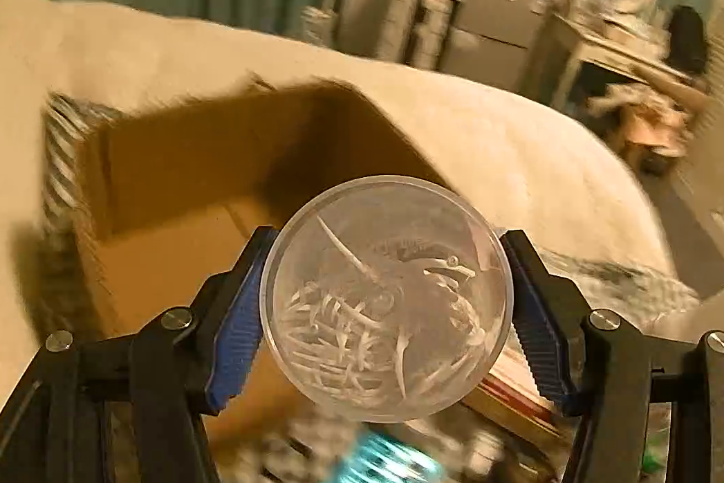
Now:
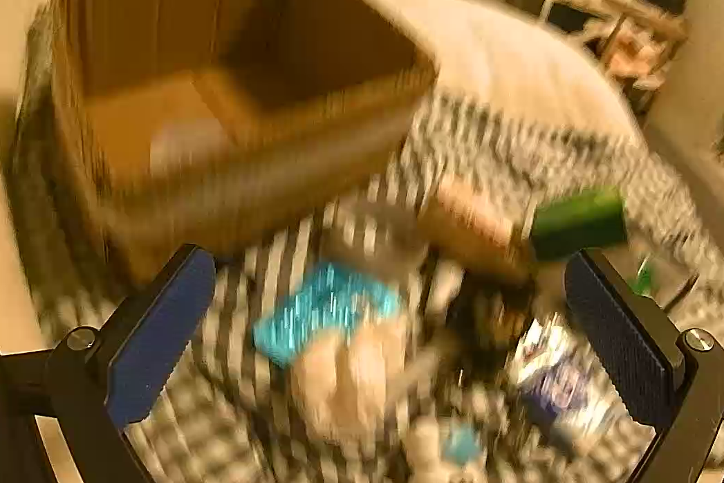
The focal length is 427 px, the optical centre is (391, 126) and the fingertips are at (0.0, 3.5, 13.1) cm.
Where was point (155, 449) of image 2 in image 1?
out of view
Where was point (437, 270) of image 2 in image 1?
[475, 435]
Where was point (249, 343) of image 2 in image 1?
out of view
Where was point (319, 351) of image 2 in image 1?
out of view
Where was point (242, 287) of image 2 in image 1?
[293, 455]
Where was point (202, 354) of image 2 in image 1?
out of view
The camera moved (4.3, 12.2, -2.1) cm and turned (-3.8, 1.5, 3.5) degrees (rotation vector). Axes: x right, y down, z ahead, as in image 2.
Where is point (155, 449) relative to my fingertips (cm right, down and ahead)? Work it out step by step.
Match in image 1: out of view, so can't triangulate
Depth ≈ 15.7 cm
Right of the camera ≈ -13.0 cm
Down from the camera ≈ 17.8 cm
From the fingertips = (right, down, depth) − fingertips = (-13.0, 17.8, 15.7) − (0.0, 3.5, 13.1) = (-13.0, 14.3, 2.6) cm
If I closed now, would that point be between the fingertips? no
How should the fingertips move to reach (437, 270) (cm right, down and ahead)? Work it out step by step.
Match in image 1: (475, 435)
Lens distortion: too large to triangulate
Depth ≈ 33.2 cm
Right of the camera ≈ 3.8 cm
Down from the camera ≈ 11.7 cm
From the fingertips = (right, down, depth) − fingertips = (3.8, 11.7, 33.2) − (0.0, 3.5, 13.1) = (3.8, 8.2, 20.1) cm
If I closed now, would that point be between the fingertips? no
